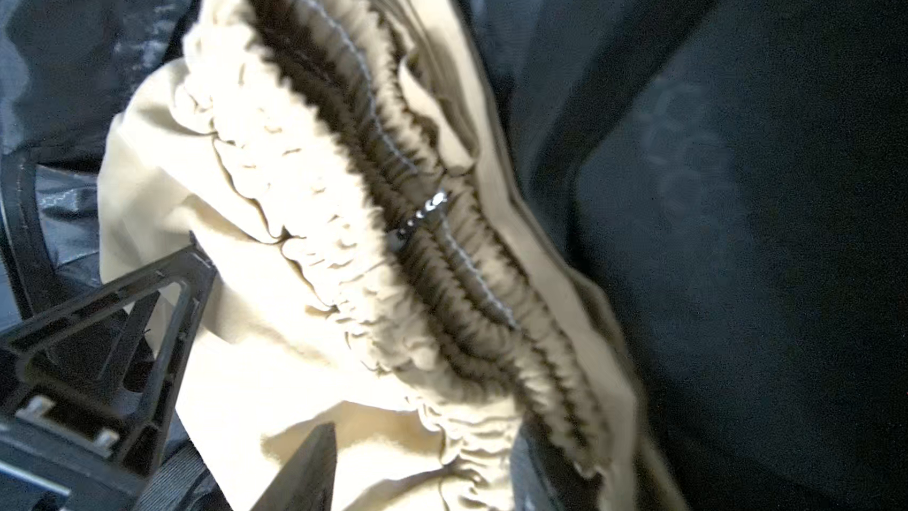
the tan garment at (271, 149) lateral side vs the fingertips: left
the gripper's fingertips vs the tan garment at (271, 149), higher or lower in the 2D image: lower
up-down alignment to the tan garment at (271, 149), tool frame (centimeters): 6.3 up
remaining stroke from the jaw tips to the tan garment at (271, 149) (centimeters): 3.8
